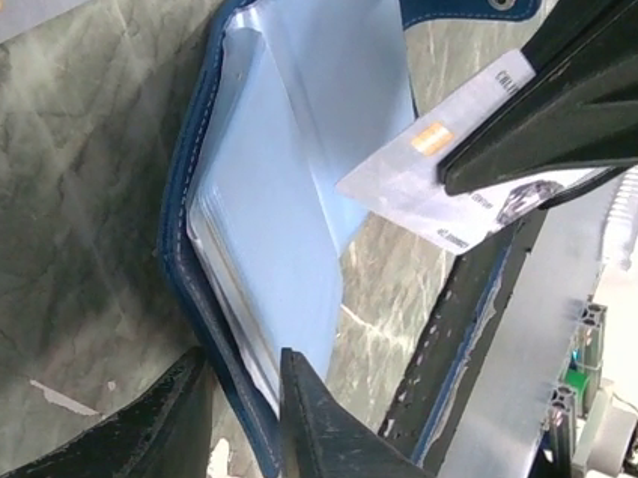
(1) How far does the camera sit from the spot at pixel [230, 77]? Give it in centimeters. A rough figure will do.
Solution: 16 cm
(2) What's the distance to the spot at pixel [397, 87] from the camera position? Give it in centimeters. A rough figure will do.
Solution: 23 cm
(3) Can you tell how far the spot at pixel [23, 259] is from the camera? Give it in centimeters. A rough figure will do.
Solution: 13 cm
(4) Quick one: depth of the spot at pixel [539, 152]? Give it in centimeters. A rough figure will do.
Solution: 18 cm
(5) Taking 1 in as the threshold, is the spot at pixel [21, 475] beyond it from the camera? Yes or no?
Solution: Yes
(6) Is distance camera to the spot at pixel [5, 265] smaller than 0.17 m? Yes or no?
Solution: Yes
